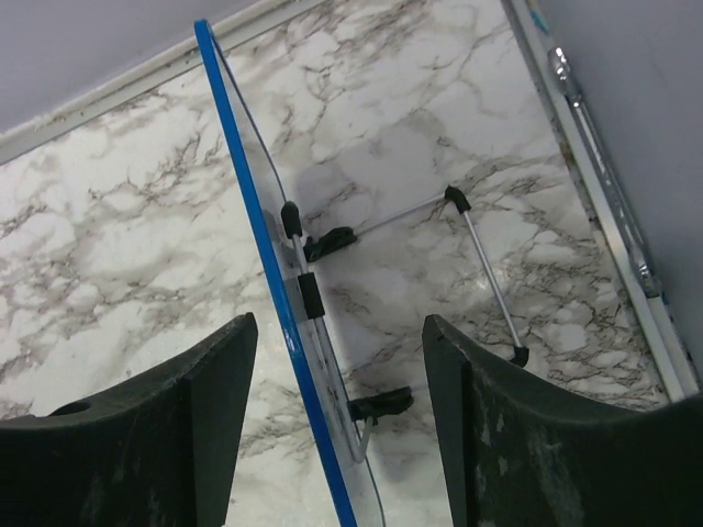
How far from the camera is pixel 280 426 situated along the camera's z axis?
0.39 m

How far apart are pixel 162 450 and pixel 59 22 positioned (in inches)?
19.27

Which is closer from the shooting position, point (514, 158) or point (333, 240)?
point (514, 158)

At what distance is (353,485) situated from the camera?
0.18 meters

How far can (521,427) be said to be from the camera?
0.06 metres

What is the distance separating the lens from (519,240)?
1.157 feet

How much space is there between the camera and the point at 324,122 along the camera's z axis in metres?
0.41

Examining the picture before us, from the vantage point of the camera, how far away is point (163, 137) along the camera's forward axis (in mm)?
455

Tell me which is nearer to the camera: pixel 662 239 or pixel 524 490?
pixel 524 490

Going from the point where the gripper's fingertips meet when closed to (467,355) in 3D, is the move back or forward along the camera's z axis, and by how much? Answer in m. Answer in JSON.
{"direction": "back", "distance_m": 0.046}

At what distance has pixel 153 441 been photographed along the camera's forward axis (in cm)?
7.7

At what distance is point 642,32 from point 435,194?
17.5 centimetres

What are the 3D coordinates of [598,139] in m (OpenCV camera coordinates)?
(0.206, -0.107, 0.361)

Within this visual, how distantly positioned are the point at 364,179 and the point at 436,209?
71mm

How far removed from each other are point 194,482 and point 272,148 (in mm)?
365

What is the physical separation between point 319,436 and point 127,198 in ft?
1.33

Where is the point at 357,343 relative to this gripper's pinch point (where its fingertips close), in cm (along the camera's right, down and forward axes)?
(0.8, 4.8, 23.2)

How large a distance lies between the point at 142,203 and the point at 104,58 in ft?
0.55

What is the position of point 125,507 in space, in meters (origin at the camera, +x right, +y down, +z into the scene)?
(-0.038, 0.040, 0.070)

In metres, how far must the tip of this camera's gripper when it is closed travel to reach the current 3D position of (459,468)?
0.07

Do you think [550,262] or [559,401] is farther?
[550,262]

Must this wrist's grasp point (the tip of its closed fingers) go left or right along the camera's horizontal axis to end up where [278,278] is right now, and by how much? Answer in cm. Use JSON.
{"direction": "left", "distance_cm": 2.4}

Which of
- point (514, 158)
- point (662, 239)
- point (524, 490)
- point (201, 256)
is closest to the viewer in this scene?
point (524, 490)

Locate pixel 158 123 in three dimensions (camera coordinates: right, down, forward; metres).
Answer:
(-0.210, -0.153, 0.458)

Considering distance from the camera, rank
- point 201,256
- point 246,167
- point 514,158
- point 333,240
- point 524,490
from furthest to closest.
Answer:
point 201,256, point 333,240, point 514,158, point 246,167, point 524,490

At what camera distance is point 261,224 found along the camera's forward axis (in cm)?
17.0

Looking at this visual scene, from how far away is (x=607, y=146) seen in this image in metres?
0.35
